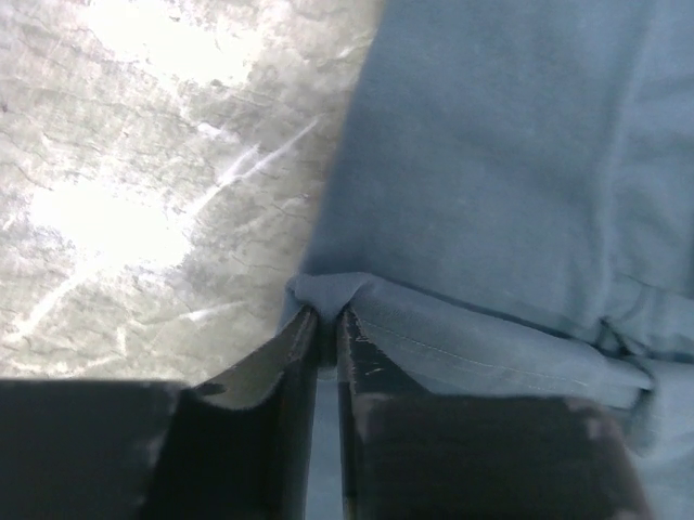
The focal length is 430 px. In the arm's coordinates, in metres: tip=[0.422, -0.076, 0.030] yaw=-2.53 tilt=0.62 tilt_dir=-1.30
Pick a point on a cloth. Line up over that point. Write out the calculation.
Cloth: pixel (510, 163)
Spot straight below the gripper: (328, 313)
Offset right in the image ≈ 0.070 m
Offset up in the image ≈ 0.051 m
Image right, in the arm's axes = (cos(yaw), sin(yaw)) = (cos(-2.53), sin(-2.53)) = (-0.819, -0.574)
Image up, in the arm's axes = (-sin(yaw), cos(yaw)) = (0.574, -0.819)
Move = offset right × image right + offset up × image up = 0.070 × (-0.819, -0.574) + 0.051 × (0.574, -0.819) = (-0.028, -0.082) m
Target = tip + move = (0.422, -0.076) + (-0.028, -0.082) = (0.394, -0.158) m
Distance to move = √((-0.028)² + (-0.082)²) = 0.087 m
Lined up already (within 0.02 m)? 0.087 ≥ 0.02, so no
